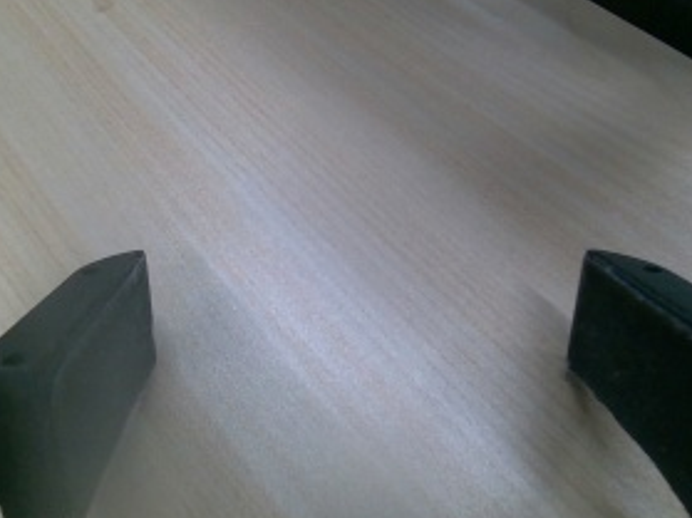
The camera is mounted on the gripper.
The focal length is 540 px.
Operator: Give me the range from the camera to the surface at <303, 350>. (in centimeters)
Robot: 10.3
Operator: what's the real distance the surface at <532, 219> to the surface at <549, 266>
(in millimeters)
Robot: 12
